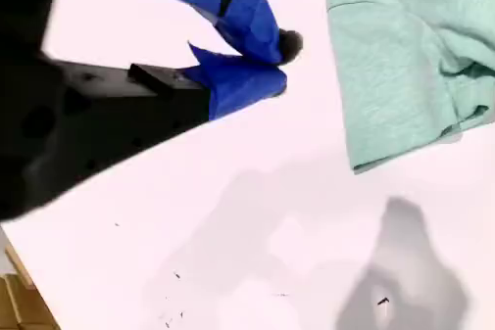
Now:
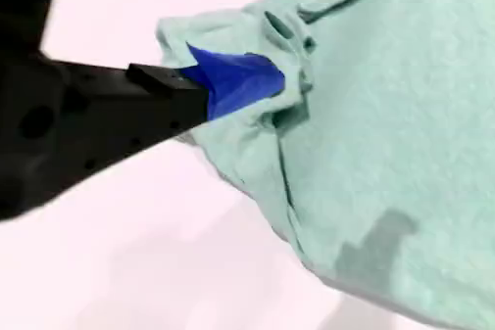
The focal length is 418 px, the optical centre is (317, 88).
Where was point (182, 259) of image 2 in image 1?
[376, 190]
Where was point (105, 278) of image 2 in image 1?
[280, 207]
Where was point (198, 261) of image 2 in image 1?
[399, 195]
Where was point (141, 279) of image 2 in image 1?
[325, 211]
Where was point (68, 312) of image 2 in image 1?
[243, 241]
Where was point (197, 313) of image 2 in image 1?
[409, 257]
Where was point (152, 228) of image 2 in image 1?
[328, 153]
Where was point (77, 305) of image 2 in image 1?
[253, 234]
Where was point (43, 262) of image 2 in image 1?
[206, 187]
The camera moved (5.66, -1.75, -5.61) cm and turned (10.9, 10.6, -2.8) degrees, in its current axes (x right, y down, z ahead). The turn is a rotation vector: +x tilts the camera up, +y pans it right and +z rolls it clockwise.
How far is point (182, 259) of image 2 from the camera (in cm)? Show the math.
Same point in image 1: (376, 190)
Lens distortion: too large to triangulate
Depth ≈ 21.1 cm
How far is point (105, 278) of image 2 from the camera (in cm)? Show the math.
Same point in image 1: (280, 207)
Lens distortion: too large to triangulate
Depth ≈ 22.6 cm
